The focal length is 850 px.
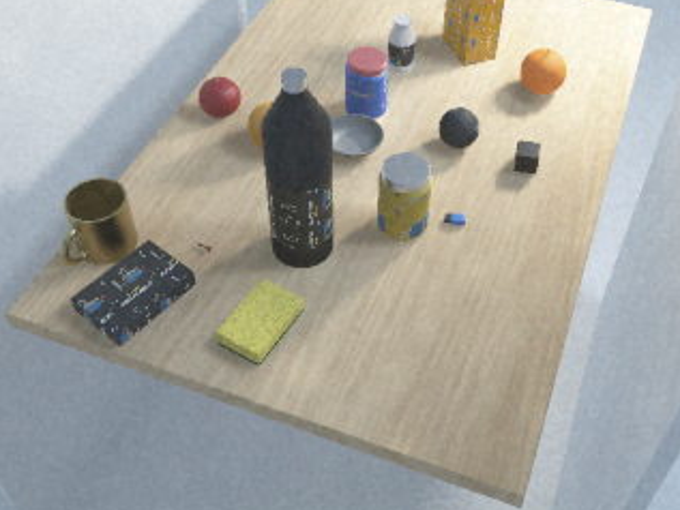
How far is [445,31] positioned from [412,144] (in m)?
0.29

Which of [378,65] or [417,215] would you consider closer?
[417,215]

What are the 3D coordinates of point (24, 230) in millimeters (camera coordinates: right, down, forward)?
(-541, -45, 1523)

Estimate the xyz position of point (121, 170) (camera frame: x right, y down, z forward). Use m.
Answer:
(-0.439, -0.173, 1.755)

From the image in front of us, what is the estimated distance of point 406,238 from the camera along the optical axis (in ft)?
4.05

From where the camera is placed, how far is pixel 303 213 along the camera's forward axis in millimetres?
1124

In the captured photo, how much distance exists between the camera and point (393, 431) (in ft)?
3.46

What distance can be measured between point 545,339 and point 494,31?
604 millimetres

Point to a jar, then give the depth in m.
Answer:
[367, 82], 1.339 m

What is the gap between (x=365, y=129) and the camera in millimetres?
1382

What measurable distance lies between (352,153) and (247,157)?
166 millimetres

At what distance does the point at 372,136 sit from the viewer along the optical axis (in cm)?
137.4

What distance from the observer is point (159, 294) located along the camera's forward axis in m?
1.15

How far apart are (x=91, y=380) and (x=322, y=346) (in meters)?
0.95

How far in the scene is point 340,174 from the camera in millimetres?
1331

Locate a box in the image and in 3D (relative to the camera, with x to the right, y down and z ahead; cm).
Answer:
[134, 292], at (-26.8, 4.7, 115.4)

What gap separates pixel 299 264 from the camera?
3.962 ft
